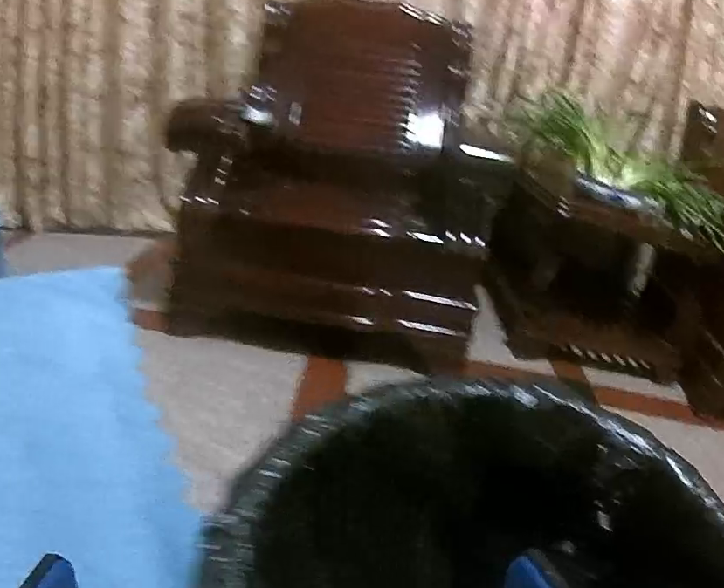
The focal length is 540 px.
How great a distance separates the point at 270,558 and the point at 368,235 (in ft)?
3.486

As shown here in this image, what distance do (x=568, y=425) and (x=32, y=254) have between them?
2.052 m

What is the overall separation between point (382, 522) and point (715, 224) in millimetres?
1595

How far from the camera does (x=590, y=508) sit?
33.8cm

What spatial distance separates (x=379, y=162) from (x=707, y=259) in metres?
1.084

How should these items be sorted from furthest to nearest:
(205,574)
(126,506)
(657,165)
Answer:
(657,165)
(126,506)
(205,574)

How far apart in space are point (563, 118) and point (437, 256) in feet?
2.344

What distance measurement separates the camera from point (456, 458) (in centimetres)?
35.5

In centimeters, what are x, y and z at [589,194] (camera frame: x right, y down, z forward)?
(65.9, -31.1, 144.2)

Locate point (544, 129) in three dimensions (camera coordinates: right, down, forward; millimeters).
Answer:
(581, -538, 1583)

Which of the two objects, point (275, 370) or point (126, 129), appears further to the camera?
point (126, 129)

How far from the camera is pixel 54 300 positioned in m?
0.448

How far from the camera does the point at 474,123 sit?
1842 millimetres

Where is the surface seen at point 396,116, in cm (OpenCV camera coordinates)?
(12.6, -59.2, 170.8)

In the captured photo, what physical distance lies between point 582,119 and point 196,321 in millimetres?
1291

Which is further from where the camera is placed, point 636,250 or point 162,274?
point 636,250

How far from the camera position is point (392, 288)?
130.4 cm

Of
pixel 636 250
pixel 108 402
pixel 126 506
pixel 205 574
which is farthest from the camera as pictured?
pixel 636 250

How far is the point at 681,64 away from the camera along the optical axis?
5.528ft

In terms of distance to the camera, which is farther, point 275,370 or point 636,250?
point 636,250

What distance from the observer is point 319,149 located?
1.704 metres

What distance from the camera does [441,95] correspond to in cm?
168.8

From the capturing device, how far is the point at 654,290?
1824 mm
